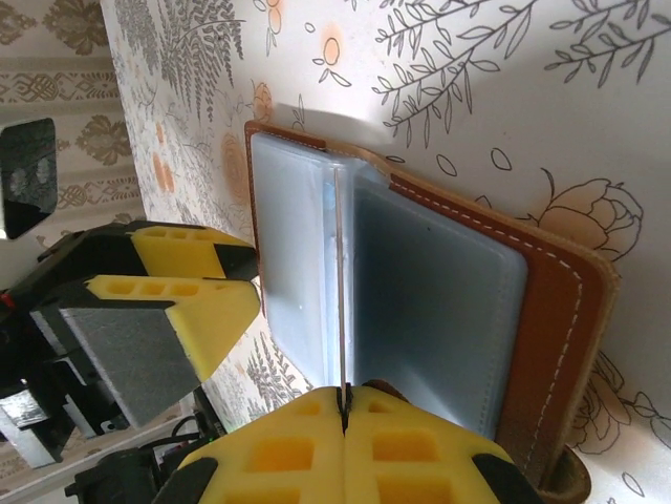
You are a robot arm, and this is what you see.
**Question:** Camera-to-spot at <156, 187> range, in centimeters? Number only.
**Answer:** 43.3

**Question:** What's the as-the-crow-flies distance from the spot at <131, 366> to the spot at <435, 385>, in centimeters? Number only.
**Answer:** 11.1

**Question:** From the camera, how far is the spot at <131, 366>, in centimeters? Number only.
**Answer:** 14.9

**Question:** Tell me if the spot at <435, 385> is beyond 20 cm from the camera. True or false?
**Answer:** False.

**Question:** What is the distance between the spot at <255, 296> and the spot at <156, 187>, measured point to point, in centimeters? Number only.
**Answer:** 31.6

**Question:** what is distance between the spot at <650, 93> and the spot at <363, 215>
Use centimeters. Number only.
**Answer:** 6.6

